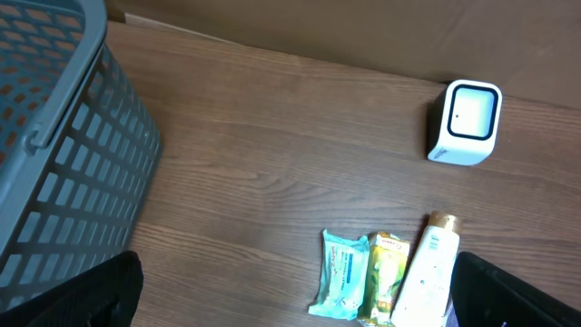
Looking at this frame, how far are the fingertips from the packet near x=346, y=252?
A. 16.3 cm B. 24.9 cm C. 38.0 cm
C. 38.0 cm
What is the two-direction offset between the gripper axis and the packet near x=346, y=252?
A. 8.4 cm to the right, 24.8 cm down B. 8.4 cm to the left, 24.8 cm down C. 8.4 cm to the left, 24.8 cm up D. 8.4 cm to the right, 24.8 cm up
A. 8.4 cm to the right, 24.8 cm down
